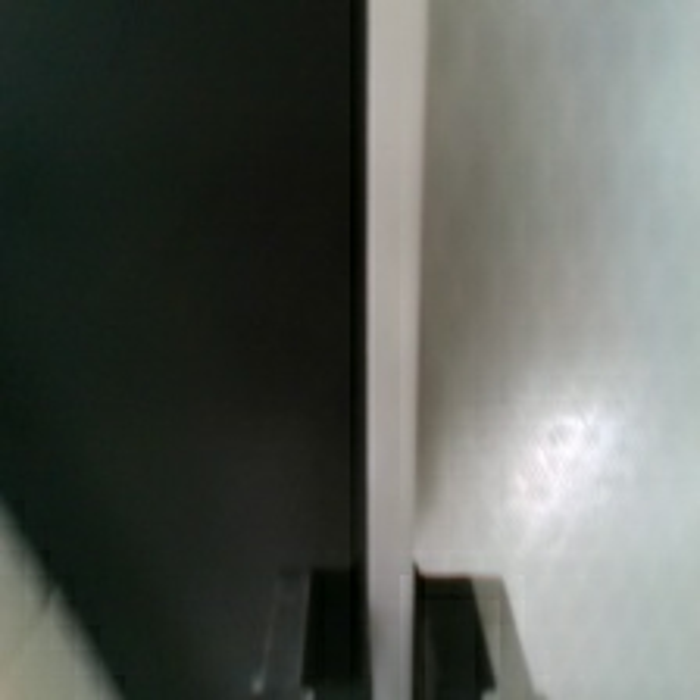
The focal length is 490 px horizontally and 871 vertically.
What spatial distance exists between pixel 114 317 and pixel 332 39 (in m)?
0.059

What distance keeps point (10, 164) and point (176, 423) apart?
0.148 ft

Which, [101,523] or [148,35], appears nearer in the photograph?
[148,35]

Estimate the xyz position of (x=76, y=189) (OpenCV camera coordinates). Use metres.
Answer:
(-0.058, -0.018, 0.103)

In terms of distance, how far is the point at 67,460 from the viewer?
0.117 metres

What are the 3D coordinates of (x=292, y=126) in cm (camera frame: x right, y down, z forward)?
(-1.2, -2.4, 9.7)

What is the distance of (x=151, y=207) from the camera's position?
10.3 centimetres

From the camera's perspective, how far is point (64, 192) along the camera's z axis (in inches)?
4.08

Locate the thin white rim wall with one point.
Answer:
(392, 314)

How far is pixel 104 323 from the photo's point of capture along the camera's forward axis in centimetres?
10.9

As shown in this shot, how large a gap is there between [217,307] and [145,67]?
30 millimetres

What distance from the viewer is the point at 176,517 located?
0.387 feet

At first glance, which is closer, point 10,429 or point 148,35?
point 148,35

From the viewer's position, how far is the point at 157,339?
109 millimetres

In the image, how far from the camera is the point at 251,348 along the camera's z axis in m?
0.108

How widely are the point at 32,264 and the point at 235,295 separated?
0.045m

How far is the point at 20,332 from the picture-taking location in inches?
4.36
